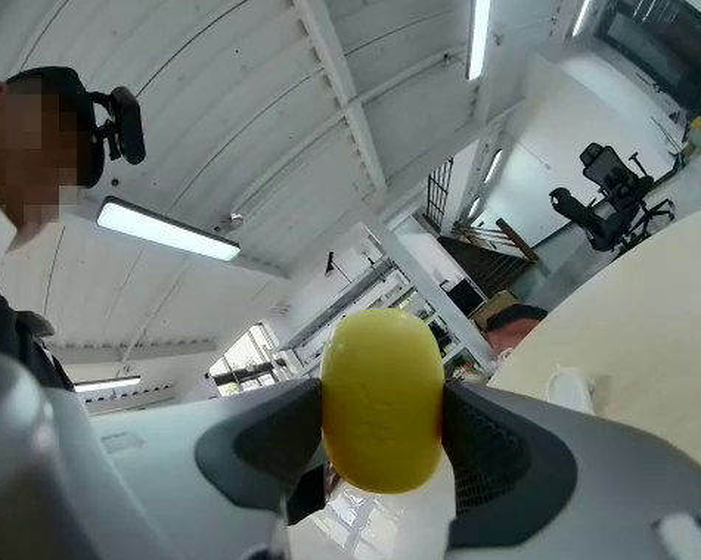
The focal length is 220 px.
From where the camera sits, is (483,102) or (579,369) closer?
(579,369)

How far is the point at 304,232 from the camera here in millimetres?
2913

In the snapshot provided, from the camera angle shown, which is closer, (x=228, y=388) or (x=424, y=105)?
(x=424, y=105)

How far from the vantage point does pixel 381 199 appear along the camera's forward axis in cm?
301.5

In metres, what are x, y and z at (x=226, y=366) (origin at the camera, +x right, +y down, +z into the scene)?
(-3.356, 2.283, 5.541)

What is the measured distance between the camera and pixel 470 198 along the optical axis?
4968mm

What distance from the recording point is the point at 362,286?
8.829 feet

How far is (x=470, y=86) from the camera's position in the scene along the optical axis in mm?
2073

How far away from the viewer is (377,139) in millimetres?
2235

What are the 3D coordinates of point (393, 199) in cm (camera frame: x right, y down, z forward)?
(59.7, -116.4, 306.0)

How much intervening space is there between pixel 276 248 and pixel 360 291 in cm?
121.0

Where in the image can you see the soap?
(381, 398)

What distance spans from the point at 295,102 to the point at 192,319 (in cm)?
291.3

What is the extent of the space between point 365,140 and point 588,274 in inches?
124.04

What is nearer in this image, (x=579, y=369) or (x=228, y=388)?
(x=579, y=369)

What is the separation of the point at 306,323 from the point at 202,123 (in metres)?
2.12

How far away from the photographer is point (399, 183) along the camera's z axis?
3.00 meters

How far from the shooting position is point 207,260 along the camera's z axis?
2.10 metres
